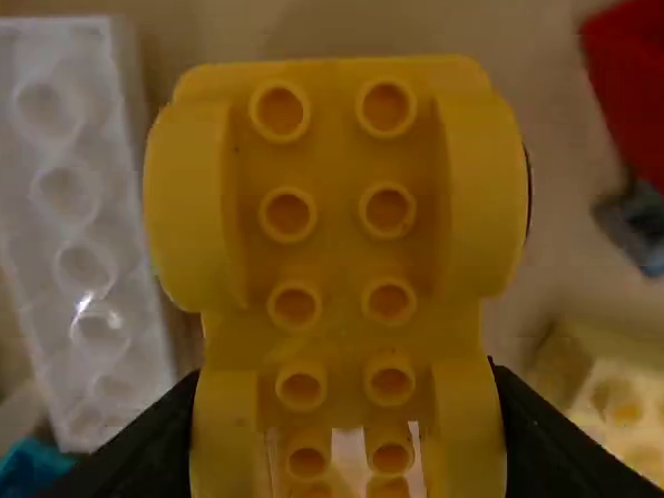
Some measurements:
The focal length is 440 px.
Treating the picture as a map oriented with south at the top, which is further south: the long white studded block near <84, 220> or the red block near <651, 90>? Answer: the red block
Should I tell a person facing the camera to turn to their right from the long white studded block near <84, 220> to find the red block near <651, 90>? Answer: no
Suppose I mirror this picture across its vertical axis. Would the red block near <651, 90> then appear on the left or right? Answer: left
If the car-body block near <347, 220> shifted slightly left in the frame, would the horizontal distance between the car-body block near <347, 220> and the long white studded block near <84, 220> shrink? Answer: yes
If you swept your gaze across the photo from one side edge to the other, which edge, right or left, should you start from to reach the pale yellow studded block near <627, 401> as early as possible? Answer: right
